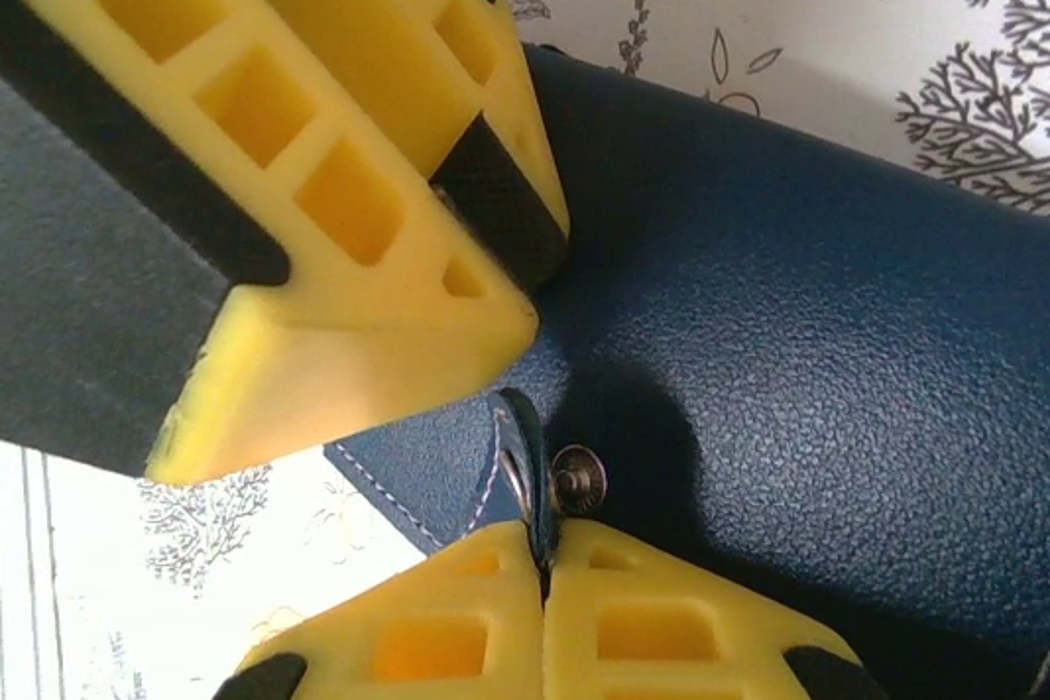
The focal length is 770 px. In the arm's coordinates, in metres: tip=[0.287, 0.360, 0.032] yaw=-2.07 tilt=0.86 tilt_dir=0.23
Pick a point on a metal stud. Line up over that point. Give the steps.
Metal stud: pixel (579, 478)
Where the gripper would land: (627, 535)
Gap right in the picture: about 0.002 m
Gap up in the picture: about 0.009 m
Picture right, in the arm's axes = (cos(yaw), sin(yaw)) = (cos(-2.07), sin(-2.07)) = (-0.479, -0.878)
Picture up, in the arm's axes = (-sin(yaw), cos(yaw)) = (0.878, -0.479)
Move = gap right * picture right + gap up * picture up = 0.002 * (-0.479, -0.878) + 0.009 * (0.878, -0.479) = (0.007, -0.006) m
Target = tip + move = (0.287, 0.360) + (0.007, -0.006) = (0.294, 0.354) m
Length of the move = sqrt(0.007^2 + (-0.006)^2) = 0.009 m
Lined up before the move (within 0.02 m)? 0.009 < 0.02, so yes
